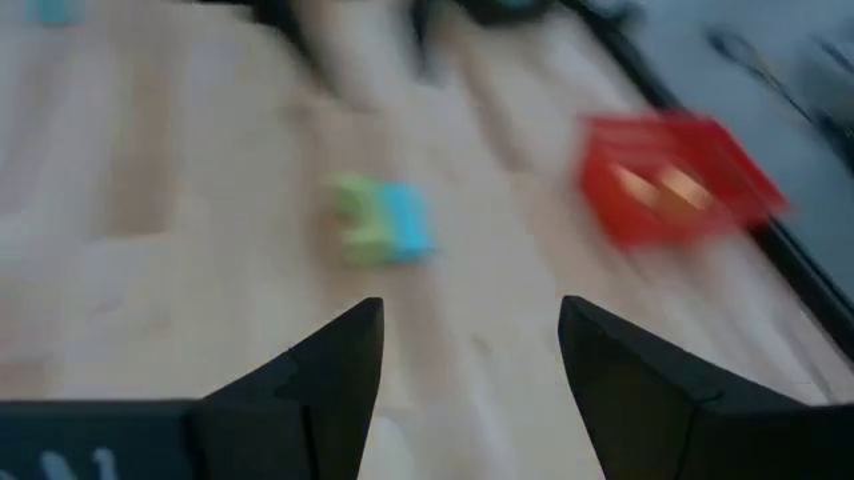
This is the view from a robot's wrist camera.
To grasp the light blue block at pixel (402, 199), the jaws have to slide left.
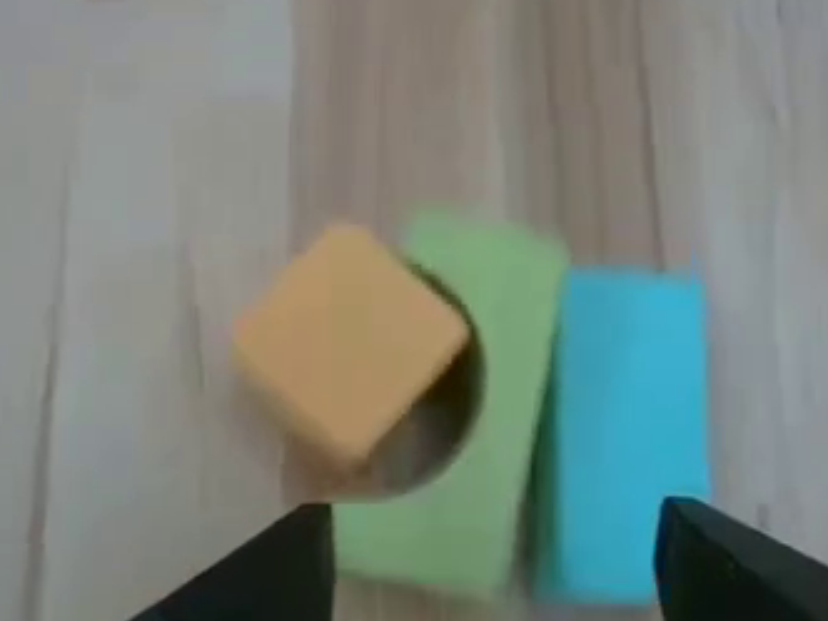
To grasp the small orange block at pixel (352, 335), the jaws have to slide left.
